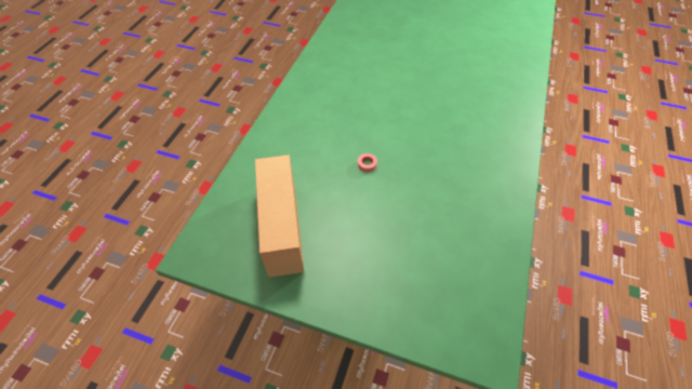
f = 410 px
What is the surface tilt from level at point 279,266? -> About 90 deg.
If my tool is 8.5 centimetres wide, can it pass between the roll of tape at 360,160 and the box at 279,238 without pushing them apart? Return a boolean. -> True
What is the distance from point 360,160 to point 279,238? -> About 35.9 centimetres.
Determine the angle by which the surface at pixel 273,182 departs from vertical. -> About 90 deg.
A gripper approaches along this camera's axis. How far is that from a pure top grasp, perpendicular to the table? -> About 36 deg.
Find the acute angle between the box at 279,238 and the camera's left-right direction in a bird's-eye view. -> About 81 deg.
